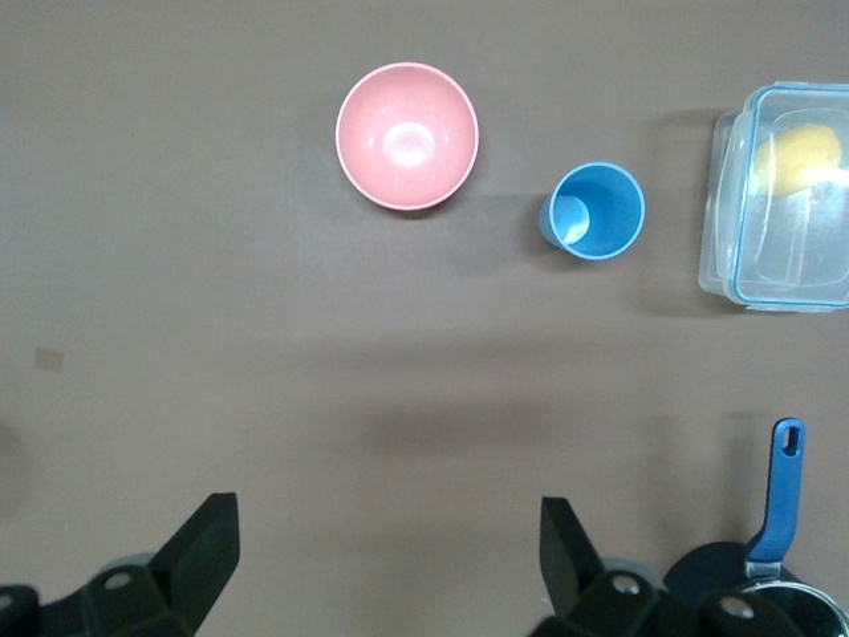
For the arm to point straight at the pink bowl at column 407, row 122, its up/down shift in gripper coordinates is 0.217 m up.
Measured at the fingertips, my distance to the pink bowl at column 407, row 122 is 0.441 m.
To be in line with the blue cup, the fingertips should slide 0.187 m right.
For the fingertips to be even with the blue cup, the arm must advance 0.386 m.
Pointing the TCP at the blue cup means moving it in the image up.
